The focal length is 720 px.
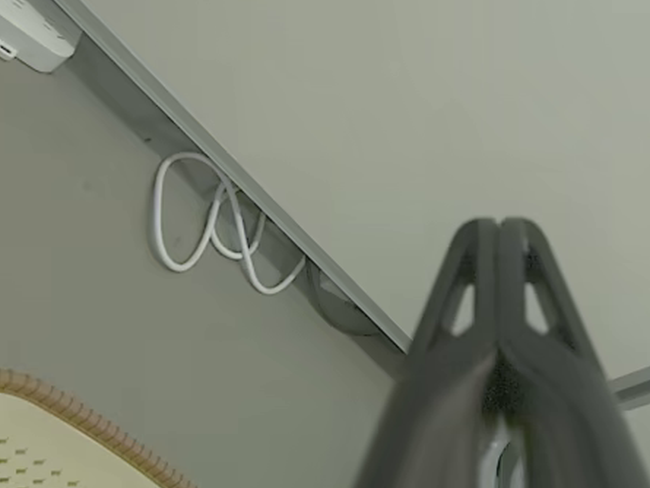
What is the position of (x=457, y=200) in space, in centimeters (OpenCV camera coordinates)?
(13.7, -4.5, 74.8)

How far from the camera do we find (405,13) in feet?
2.08

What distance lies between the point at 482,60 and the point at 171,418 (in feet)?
1.40

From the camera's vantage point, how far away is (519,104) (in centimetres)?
66.0

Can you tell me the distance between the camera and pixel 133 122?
82.3 centimetres

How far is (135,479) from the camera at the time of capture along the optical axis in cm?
48.6

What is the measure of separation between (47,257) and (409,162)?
1.076ft

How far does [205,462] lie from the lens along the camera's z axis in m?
0.71

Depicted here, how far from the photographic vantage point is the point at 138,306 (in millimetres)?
731

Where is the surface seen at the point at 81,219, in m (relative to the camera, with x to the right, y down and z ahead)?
(-0.213, -0.024, 0.723)

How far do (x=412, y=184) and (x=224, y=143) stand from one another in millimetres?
194

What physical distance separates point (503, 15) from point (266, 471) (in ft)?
1.63

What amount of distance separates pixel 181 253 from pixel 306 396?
0.21m

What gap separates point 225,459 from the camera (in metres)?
0.73

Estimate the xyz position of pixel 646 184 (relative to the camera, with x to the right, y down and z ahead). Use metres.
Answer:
(0.321, -0.059, 0.679)

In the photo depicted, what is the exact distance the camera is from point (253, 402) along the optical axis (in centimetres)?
78.5

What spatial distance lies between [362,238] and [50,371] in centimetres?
32.1

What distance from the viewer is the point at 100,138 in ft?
2.55
